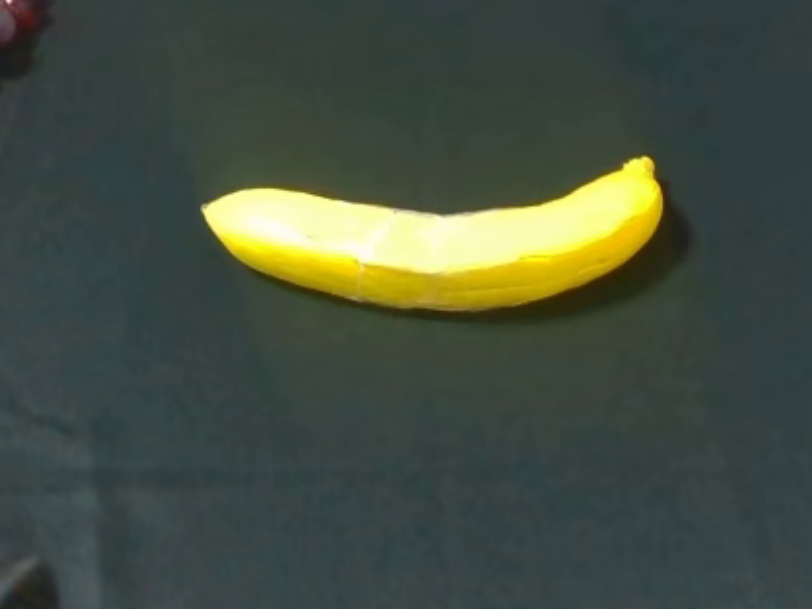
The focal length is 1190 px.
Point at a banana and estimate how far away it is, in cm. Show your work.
Pixel: (496, 258)
Endpoints: (240, 259), (656, 226)
Apparent span = sqrt((656 - 240)**2 + (259 - 226)**2) = 417 px
Physical span ~ 16.6 cm
Depth = focal length * physical span / apparent span = 1190 * 16.6 / 417 = 47.4 cm
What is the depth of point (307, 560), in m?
0.41
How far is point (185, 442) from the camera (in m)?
0.44
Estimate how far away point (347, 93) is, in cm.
56.9
